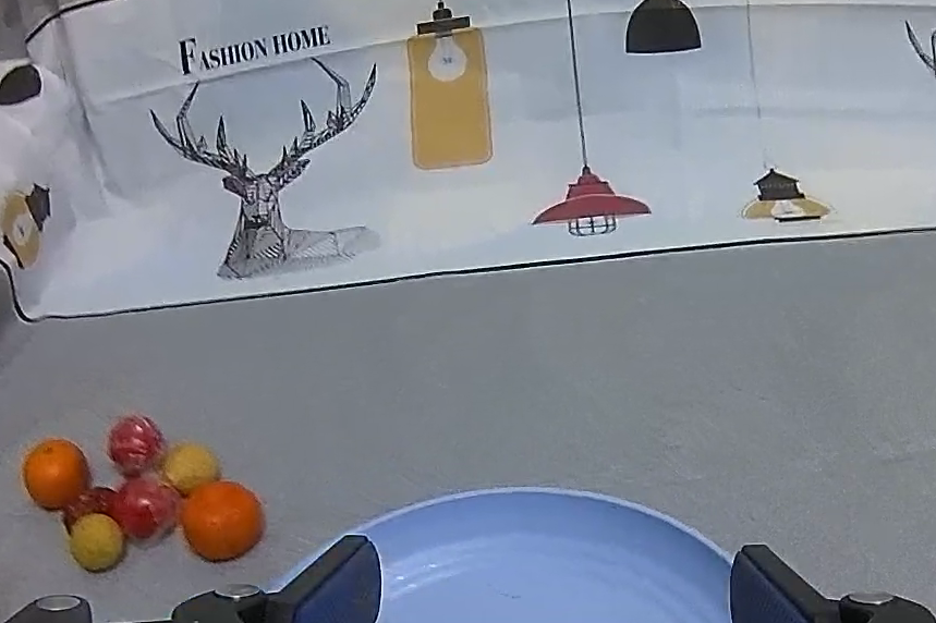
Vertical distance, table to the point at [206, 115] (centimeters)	9.1
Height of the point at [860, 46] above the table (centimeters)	8.5
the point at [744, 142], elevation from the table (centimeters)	2.4
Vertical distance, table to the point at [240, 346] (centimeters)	0.0
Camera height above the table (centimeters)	25.0
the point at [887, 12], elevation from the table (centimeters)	11.1
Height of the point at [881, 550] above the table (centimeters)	0.0
